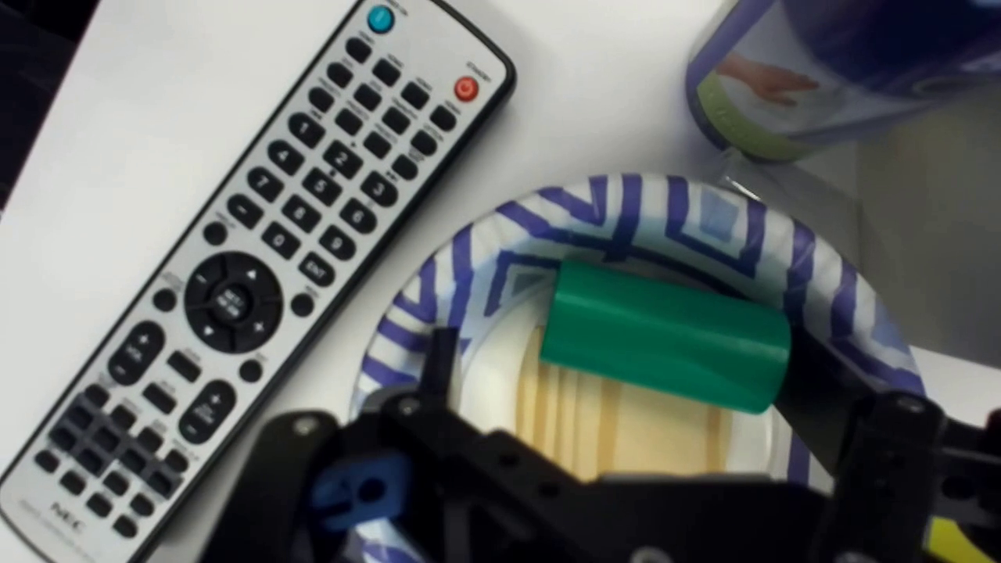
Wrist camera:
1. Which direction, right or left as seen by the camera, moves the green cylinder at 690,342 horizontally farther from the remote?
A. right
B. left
A
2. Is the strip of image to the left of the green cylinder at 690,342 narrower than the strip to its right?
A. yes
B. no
B
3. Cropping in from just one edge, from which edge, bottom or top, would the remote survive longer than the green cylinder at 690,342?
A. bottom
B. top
A
